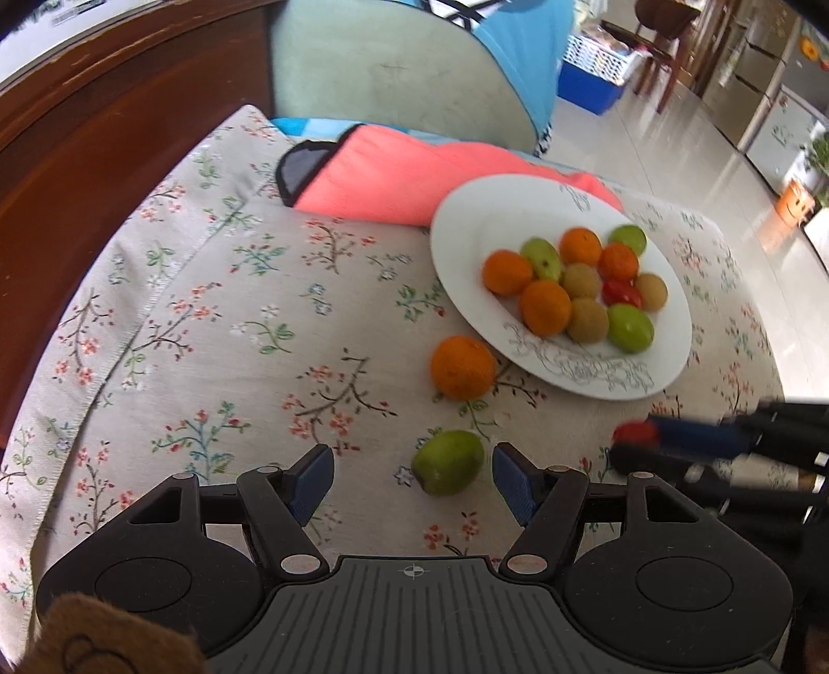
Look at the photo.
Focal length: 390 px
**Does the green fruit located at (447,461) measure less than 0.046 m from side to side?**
Yes

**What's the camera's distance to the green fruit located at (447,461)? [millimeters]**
165 mm

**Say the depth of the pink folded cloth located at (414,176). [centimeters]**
27.3 cm

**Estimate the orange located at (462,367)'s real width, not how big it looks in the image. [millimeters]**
34 mm

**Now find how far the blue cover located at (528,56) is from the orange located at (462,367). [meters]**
0.332 m

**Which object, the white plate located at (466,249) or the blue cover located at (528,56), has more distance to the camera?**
The blue cover

